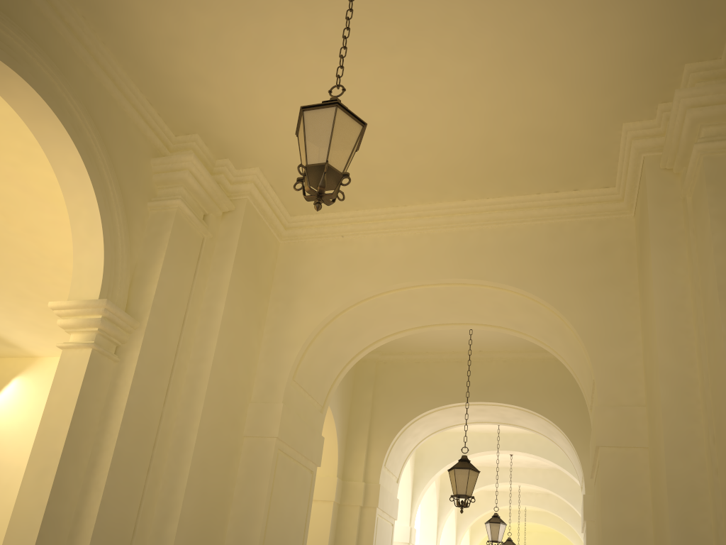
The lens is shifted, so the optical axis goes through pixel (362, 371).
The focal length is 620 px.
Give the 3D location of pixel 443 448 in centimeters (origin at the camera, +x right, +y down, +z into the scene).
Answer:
(218, 207, 1684)

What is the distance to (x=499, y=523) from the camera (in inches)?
541

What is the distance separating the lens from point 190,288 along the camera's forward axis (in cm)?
704

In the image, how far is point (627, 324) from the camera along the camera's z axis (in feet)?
21.9

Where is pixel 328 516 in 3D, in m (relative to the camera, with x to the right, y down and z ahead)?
(-0.62, 2.60, 11.13)

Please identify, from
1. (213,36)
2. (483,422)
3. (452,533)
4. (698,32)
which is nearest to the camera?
(698,32)

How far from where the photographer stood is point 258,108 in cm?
659

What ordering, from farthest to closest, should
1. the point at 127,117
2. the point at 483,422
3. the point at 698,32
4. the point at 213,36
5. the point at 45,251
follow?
the point at 483,422
the point at 45,251
the point at 127,117
the point at 213,36
the point at 698,32

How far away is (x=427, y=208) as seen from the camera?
778cm

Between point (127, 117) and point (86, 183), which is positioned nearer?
point (86, 183)

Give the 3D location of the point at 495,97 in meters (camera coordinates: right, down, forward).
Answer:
(1.31, -2.70, 6.11)

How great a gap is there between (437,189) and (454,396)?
5076 mm

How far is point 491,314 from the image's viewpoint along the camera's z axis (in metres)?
8.15

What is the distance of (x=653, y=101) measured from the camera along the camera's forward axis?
595cm

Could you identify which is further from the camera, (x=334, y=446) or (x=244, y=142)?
(x=334, y=446)

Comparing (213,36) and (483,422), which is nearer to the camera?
(213,36)

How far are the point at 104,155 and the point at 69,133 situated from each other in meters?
0.47

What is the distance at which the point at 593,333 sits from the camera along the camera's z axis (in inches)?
266

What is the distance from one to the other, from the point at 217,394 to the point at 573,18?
4.99m

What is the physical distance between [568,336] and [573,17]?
10.8ft

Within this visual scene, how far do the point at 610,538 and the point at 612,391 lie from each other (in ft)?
4.92

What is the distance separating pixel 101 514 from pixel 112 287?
2214 mm

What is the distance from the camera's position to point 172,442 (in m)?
6.60
